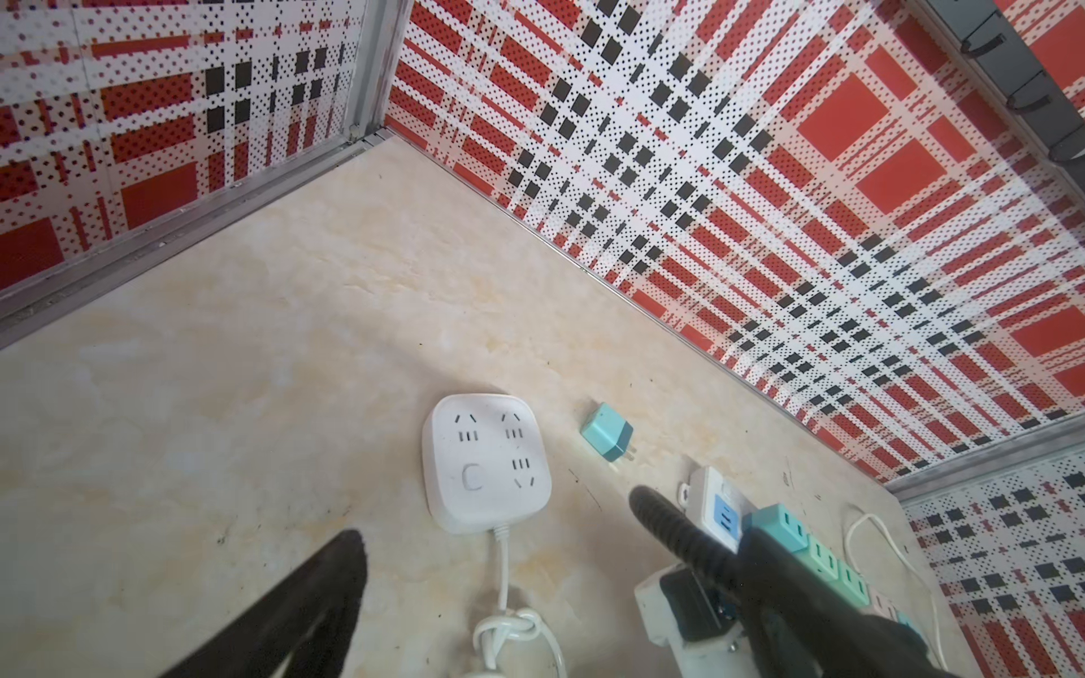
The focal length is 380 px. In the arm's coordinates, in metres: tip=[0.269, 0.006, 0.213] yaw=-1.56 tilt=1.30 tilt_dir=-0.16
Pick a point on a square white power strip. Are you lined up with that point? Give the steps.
Square white power strip: at (447, 499)
Spot straight below the gripper: (363, 665)
Error right in the image ~ 0.024 m
Error up in the image ~ 0.084 m
Image right, in the arm's axes = (cos(yaw), sin(yaw)) = (cos(-1.56), sin(-1.56)) = (0.011, -1.000)
Image up, in the arm's axes = (-sin(yaw), cos(yaw)) = (1.000, 0.011)
Move = error right * image right + error up * image up = 0.024 * (0.011, -1.000) + 0.084 * (1.000, 0.011) = (0.084, -0.023) m
Target = tip + move = (0.269, 0.006) + (0.084, -0.023) = (0.353, -0.017) m
Distance to move = sqrt(0.084**2 + (-0.023)**2) = 0.087 m
Lined up (within 0.02 m)? 0.087 >= 0.02, so no
